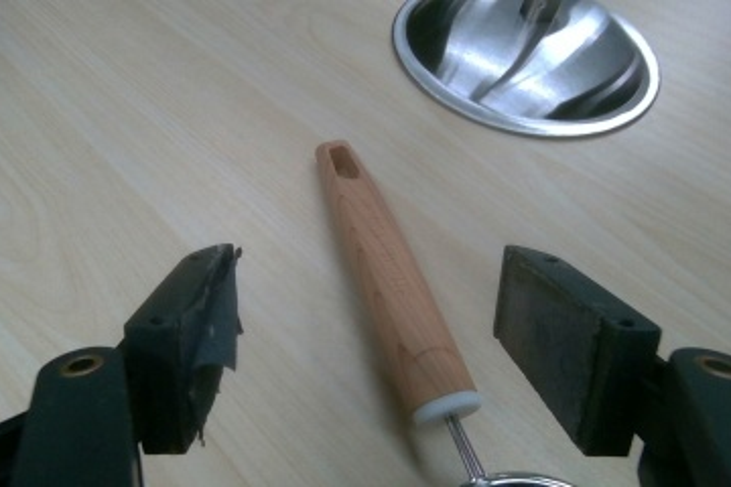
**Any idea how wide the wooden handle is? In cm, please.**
2.1 centimetres

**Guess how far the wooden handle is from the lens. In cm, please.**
13.1 centimetres

